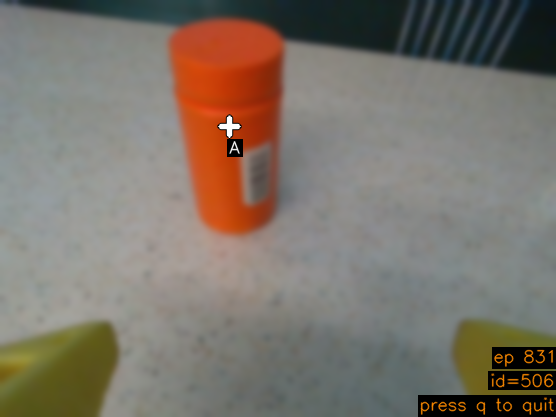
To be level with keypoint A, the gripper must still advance 0.085 m.
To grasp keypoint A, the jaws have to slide left.
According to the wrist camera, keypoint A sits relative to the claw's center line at 0.039 m up.
